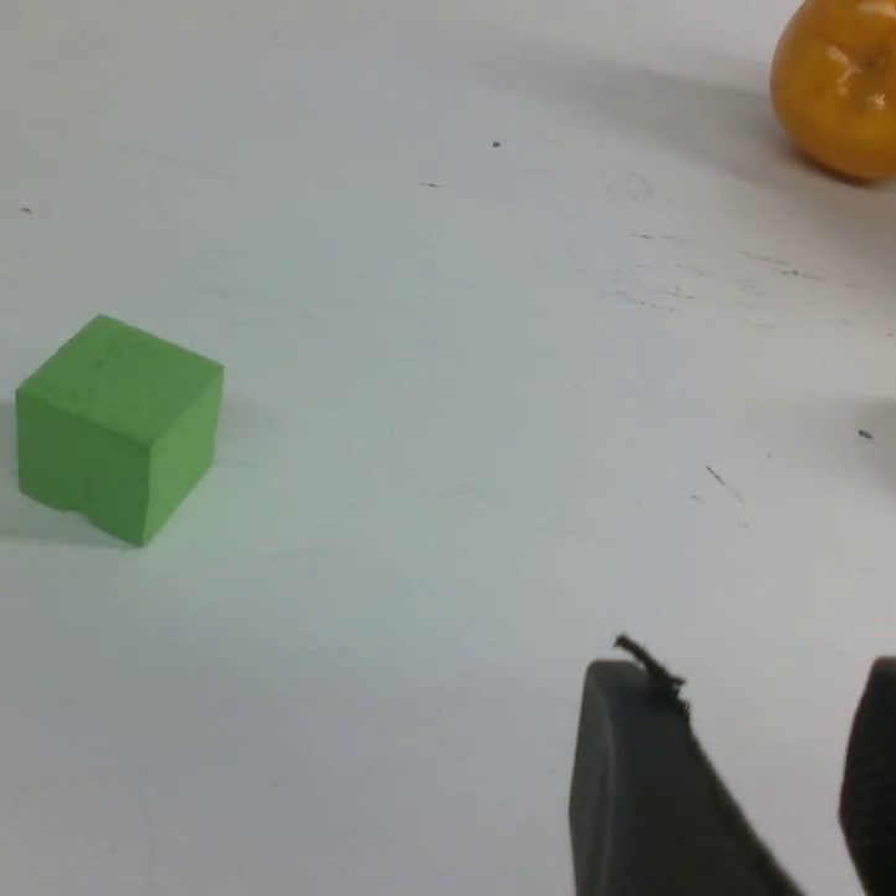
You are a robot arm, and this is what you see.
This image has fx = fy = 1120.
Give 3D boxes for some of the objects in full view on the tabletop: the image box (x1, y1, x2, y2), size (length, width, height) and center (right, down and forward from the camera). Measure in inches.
1. green cube: [15, 316, 224, 545]; [1.4, 1.3, 1.4]; [-3.0, -0.1, 10.3] in

